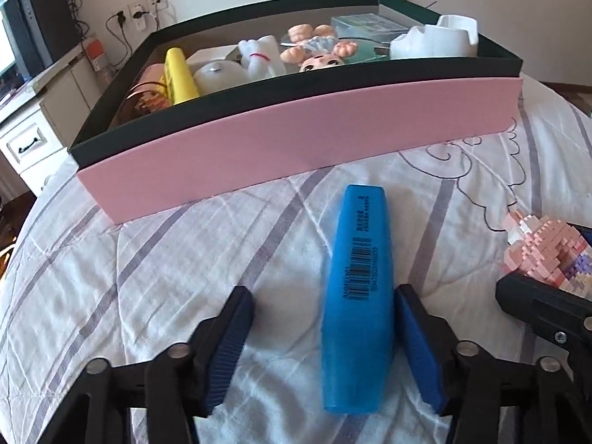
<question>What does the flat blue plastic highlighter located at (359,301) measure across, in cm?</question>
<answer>2.6 cm</answer>
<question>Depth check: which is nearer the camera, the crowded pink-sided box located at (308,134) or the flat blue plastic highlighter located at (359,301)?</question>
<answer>the flat blue plastic highlighter</answer>
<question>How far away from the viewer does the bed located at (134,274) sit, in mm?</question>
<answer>128 mm</answer>
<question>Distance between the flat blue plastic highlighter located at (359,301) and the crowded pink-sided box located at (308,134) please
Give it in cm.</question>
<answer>8.7 cm</answer>
